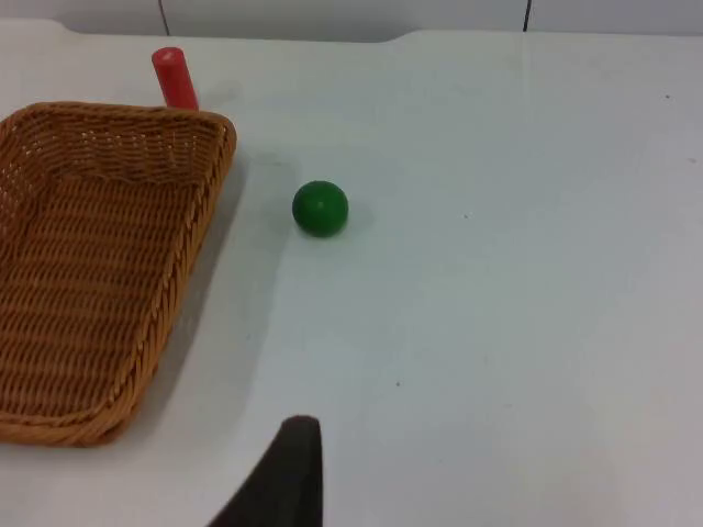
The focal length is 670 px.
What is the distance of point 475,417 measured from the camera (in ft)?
1.349

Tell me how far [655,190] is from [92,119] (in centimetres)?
45.2

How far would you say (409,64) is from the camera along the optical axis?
682 millimetres

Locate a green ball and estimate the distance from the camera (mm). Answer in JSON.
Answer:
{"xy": [319, 206], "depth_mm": 493}

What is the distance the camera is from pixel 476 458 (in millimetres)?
394

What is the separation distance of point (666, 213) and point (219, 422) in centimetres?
37.2

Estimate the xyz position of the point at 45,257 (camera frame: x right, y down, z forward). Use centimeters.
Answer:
(-22.8, -1.9, 50.6)

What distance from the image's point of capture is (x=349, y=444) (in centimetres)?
40.3

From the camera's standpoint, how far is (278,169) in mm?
581

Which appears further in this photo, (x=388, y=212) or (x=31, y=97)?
(x=31, y=97)

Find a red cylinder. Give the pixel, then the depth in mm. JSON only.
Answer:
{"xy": [173, 80], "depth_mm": 598}

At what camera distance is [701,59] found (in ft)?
2.187

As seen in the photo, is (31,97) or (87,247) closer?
(87,247)

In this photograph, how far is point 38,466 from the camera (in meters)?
0.403

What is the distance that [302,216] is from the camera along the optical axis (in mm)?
500

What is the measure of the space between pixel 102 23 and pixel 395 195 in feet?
1.428

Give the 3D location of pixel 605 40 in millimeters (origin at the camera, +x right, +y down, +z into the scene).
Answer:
(264, -251, 697)

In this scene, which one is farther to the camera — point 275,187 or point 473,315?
point 275,187

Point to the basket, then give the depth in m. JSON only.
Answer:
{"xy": [209, 209], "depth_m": 0.483}

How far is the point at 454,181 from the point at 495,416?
8.81 inches
